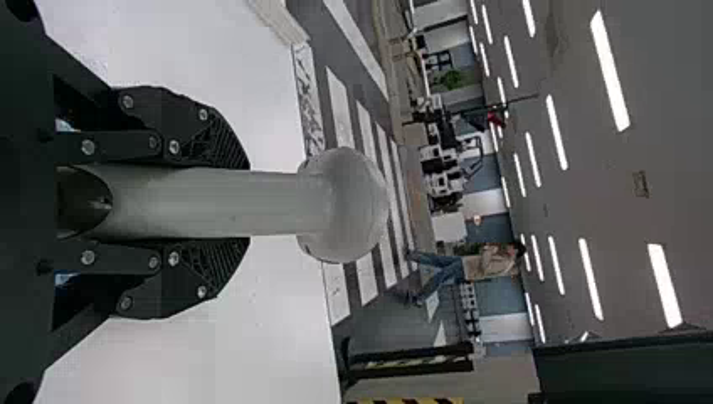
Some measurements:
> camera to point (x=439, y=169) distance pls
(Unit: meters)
That's 9.26 m.
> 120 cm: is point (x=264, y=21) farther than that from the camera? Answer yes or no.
No
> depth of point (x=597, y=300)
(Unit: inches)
It's 215 in away.
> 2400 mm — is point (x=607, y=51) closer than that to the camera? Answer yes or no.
No
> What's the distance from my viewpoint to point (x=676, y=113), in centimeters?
Roughly 281 cm.
